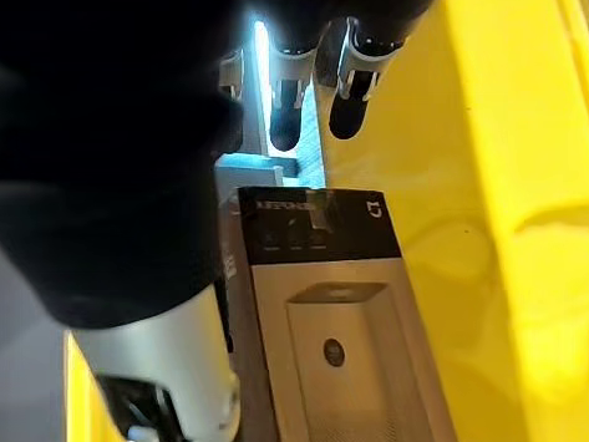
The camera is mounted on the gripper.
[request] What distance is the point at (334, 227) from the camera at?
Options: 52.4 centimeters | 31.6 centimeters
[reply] 52.4 centimeters
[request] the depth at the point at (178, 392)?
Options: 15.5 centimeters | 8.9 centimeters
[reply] 8.9 centimeters
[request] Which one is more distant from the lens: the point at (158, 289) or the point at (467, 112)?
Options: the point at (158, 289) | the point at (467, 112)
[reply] the point at (467, 112)
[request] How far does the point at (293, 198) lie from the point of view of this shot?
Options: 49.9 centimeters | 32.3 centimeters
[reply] 49.9 centimeters
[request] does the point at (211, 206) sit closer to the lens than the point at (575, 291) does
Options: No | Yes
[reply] Yes
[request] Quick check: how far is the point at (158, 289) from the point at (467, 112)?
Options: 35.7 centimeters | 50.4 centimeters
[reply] 50.4 centimeters
